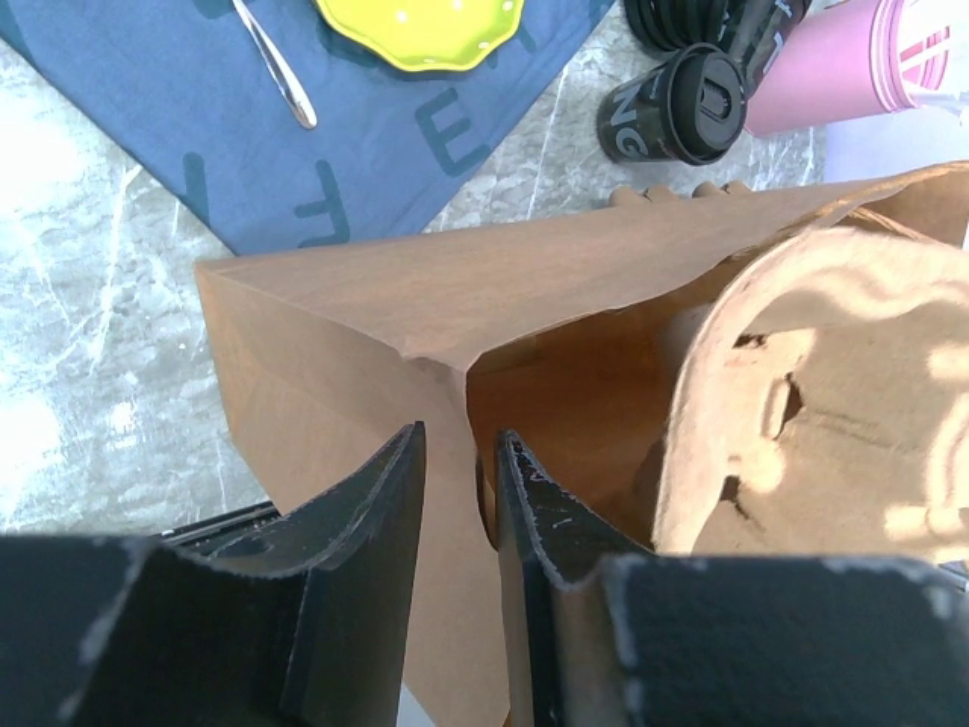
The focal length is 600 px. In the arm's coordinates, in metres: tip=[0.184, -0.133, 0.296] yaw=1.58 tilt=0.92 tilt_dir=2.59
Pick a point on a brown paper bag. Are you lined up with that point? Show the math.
Brown paper bag: at (517, 326)
Spot straight below the gripper: (453, 435)
Error right in the image ≈ 0.019 m
Error up in the image ≈ 0.027 m
Image right, in the arm's axes = (cos(yaw), sin(yaw)) = (cos(1.58), sin(1.58)) = (-0.009, 1.000)
Image up, in the arm's axes = (-sin(yaw), cos(yaw)) = (-1.000, -0.009)
Move = error right * image right + error up * image up = 0.019 * (-0.009, 1.000) + 0.027 * (-1.000, -0.009) = (-0.027, 0.019) m
Goal = tip + move = (0.184, -0.133) + (-0.027, 0.019) = (0.157, -0.114) m
Length of the move = sqrt((-0.027)^2 + 0.019^2) = 0.033 m
Lined up (within 0.02 m)? 0.033 >= 0.02, so no
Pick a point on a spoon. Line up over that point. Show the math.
Spoon: at (288, 84)
Spot straight below the gripper: (453, 435)
Error right in the image ≈ 0.042 m, after correcting for the viewing angle (in raw pixels, the point is left of the landing spot)
Error up in the image ≈ 0.164 m
Image right, in the arm's axes = (cos(yaw), sin(yaw)) = (cos(1.58), sin(1.58)) = (-0.009, 1.000)
Image up, in the arm's axes = (-sin(yaw), cos(yaw)) = (-1.000, -0.009)
Move = error right * image right + error up * image up = 0.042 * (-0.009, 1.000) + 0.164 * (-1.000, -0.009) = (-0.164, 0.041) m
Goal = tip + move = (0.184, -0.133) + (-0.164, 0.041) = (0.020, -0.092) m
Length of the move = sqrt((-0.164)^2 + 0.041^2) = 0.169 m
Lined up to begin with (within 0.02 m)? 0.169 >= 0.02, so no
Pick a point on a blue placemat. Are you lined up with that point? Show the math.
Blue placemat: at (167, 74)
Spot straight below the gripper: (453, 435)
Error right in the image ≈ -0.028 m
Error up in the image ≈ 0.156 m
Image right, in the arm's axes = (cos(yaw), sin(yaw)) = (cos(1.58), sin(1.58)) = (-0.009, 1.000)
Image up, in the arm's axes = (-sin(yaw), cos(yaw)) = (-1.000, -0.009)
Move = error right * image right + error up * image up = -0.028 * (-0.009, 1.000) + 0.156 * (-1.000, -0.009) = (-0.156, -0.029) m
Goal = tip + move = (0.184, -0.133) + (-0.156, -0.029) = (0.028, -0.162) m
Length of the move = sqrt((-0.156)^2 + (-0.029)^2) = 0.159 m
Lined up (within 0.02 m)? 0.159 >= 0.02, so no
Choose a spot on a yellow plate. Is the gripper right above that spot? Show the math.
Yellow plate: at (415, 34)
Spot straight below the gripper: (453, 435)
Error right in the image ≈ 0.129 m, after correcting for the viewing angle (in raw pixels, the point is left of the landing spot)
Error up in the image ≈ 0.212 m
Image right, in the arm's axes = (cos(yaw), sin(yaw)) = (cos(1.58), sin(1.58)) = (-0.009, 1.000)
Image up, in the arm's axes = (-sin(yaw), cos(yaw)) = (-1.000, -0.009)
Move = error right * image right + error up * image up = 0.129 * (-0.009, 1.000) + 0.212 * (-1.000, -0.009) = (-0.213, 0.127) m
Goal = tip + move = (0.184, -0.133) + (-0.213, 0.127) = (-0.029, -0.006) m
Length of the move = sqrt((-0.213)^2 + 0.127^2) = 0.248 m
Lined up (within 0.02 m)? 0.248 >= 0.02, so no
